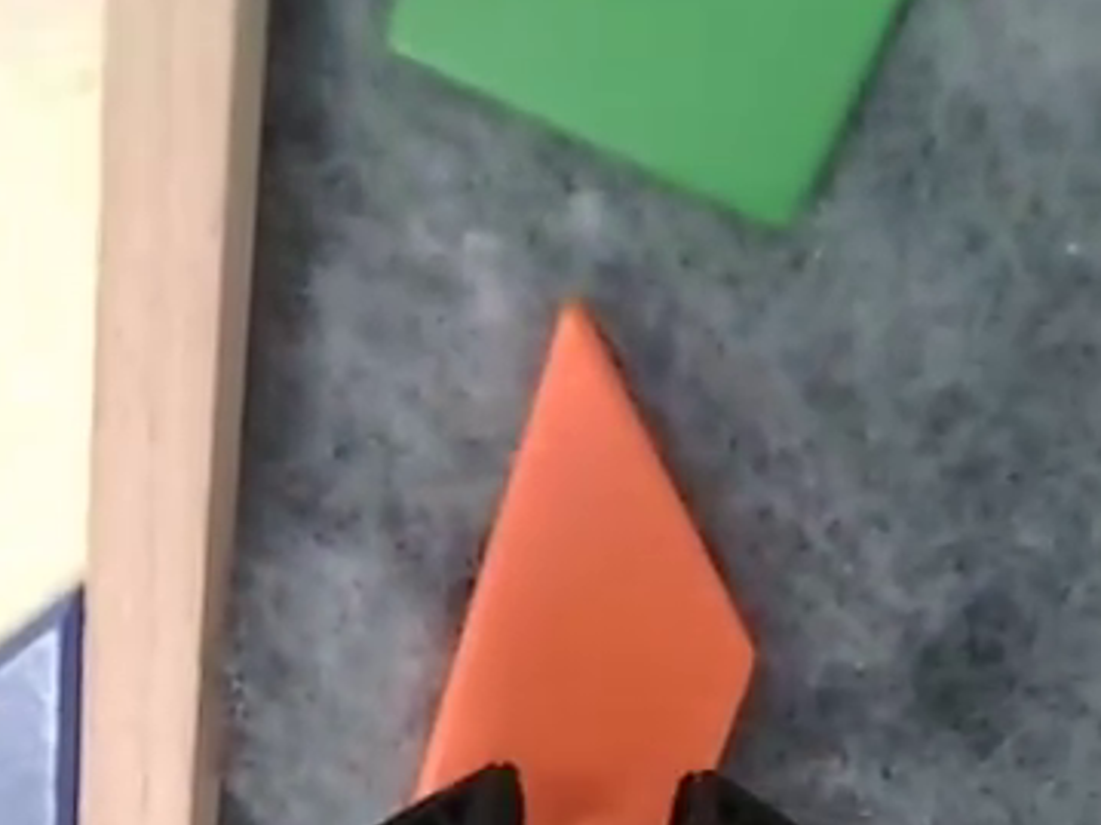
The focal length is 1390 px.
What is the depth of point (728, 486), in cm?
12.8
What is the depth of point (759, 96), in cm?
11.1
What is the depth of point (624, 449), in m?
0.12
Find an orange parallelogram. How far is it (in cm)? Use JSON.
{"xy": [593, 630], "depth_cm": 12.6}
